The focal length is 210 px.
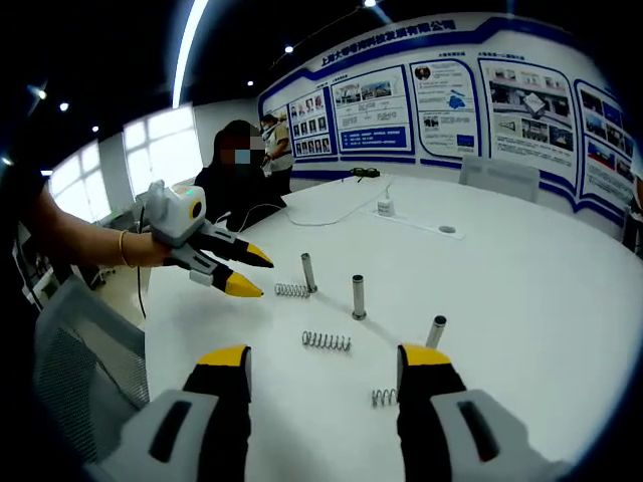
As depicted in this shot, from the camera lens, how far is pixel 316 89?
2.551 meters

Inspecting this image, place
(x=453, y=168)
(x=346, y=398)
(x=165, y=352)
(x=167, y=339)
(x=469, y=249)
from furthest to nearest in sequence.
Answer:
(x=453, y=168) > (x=469, y=249) > (x=167, y=339) > (x=165, y=352) > (x=346, y=398)

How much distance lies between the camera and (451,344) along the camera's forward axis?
0.180 meters

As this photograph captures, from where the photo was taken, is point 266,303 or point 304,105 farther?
point 304,105

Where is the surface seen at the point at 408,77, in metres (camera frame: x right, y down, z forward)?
(0.880, -1.810, 1.560)

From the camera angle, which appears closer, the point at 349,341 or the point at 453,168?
the point at 349,341

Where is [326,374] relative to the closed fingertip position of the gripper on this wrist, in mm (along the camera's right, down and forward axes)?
(-3, 60, 53)

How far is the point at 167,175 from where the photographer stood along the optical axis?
326.3cm

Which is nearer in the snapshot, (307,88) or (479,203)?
(479,203)

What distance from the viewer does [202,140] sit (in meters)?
3.501

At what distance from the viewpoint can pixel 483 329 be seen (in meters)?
0.182

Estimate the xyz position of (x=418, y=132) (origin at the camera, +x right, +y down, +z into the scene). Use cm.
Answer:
(98.9, -123.9, 184.2)

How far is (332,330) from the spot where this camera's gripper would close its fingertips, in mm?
109

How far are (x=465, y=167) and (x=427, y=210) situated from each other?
0.591 m

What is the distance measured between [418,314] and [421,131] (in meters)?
2.246

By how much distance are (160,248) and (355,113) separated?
110.05 inches

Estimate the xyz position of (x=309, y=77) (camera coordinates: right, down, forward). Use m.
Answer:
(-0.241, -2.687, 2.519)

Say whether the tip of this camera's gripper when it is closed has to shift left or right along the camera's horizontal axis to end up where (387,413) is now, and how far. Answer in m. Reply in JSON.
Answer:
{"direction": "right", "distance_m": 0.048}

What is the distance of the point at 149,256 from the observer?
0.710 feet

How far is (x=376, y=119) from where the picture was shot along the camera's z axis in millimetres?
2156

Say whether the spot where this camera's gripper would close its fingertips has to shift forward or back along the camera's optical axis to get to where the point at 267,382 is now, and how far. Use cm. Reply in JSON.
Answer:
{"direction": "forward", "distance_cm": 4.8}

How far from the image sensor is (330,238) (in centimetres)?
45.1

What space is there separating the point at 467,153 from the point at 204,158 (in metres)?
4.598

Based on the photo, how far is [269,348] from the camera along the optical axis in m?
0.212

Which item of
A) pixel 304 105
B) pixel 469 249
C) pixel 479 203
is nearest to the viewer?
pixel 469 249

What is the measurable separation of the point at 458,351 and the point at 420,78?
2.413 metres

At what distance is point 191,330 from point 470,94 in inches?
93.07
